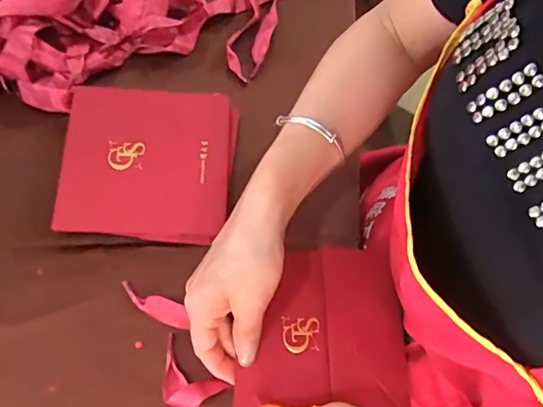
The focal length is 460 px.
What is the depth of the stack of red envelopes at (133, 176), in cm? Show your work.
Edge pixels: (60, 165), (232, 165)
Physical size ≈ 15.0 cm
Apparent size = 232 − 60 = 172 px
Distance = focal length × physical size / apparent size = 460 × 15.0 / 172 = 40.1 cm
